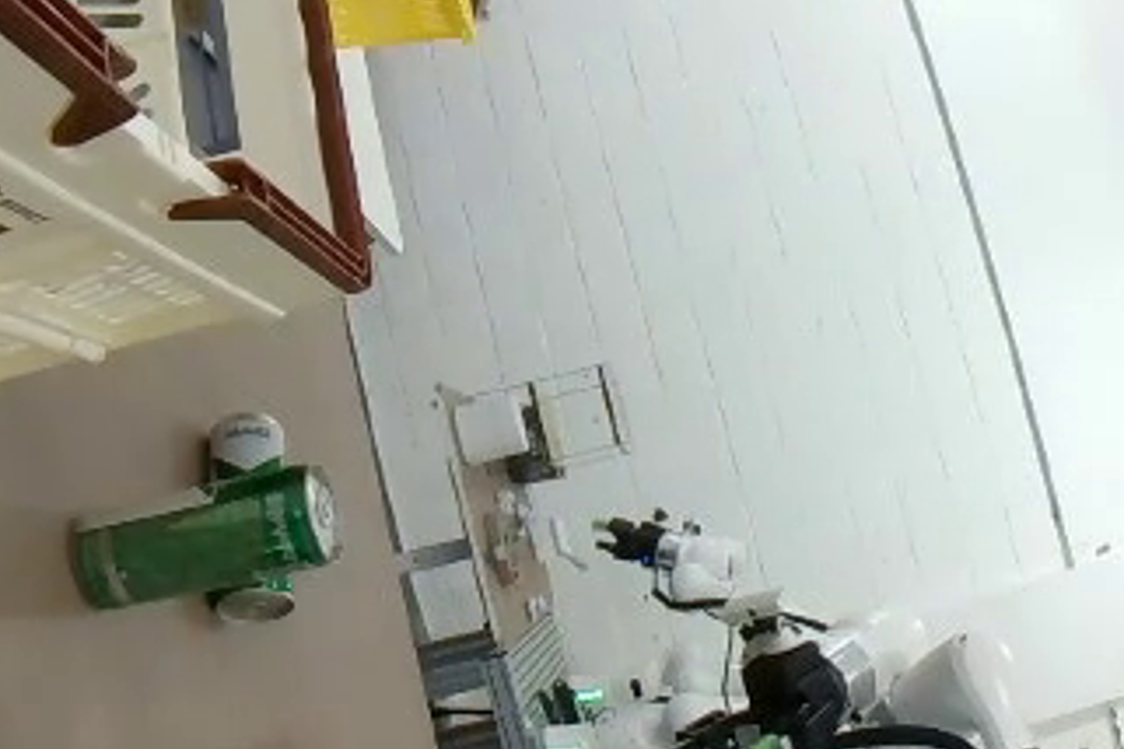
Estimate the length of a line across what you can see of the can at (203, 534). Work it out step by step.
Physical size ≈ 5.0 cm
Edge pixels: (192, 492), (218, 590)
Size in the image = √((218 − 192)² + (590 − 492)²) = 101 px
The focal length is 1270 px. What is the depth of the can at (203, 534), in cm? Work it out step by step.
Distance = focal length × physical size ÷ size in the image = 1270 × 5.0 ÷ 101 = 62.9 cm
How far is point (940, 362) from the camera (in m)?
4.219
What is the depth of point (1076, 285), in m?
4.175
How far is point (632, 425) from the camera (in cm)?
433.1
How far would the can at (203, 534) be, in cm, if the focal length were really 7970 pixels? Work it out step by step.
Distance = focal length × physical size ÷ size in the image = 7970 × 5.0 ÷ 101 = 394.6 cm
